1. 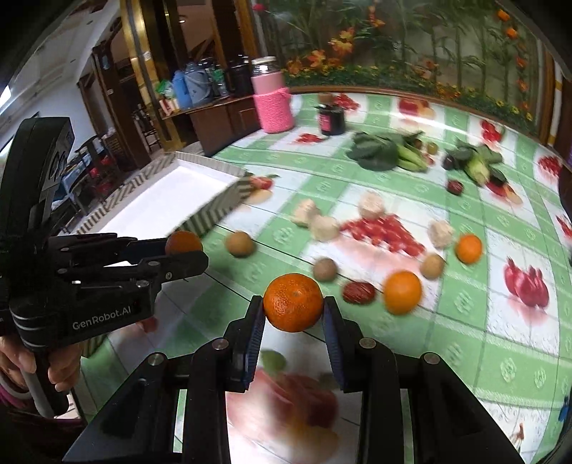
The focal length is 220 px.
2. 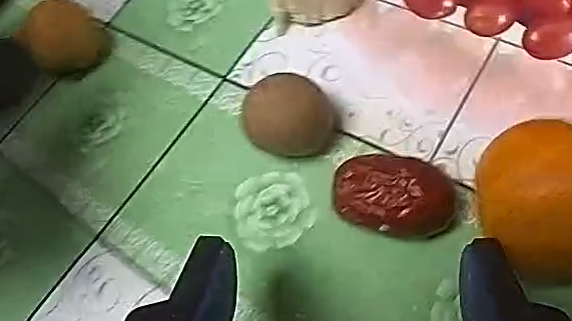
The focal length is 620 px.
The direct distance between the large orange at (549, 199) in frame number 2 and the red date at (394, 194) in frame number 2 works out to 1.4 inches.
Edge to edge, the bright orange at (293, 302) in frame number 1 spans 1.2 inches.
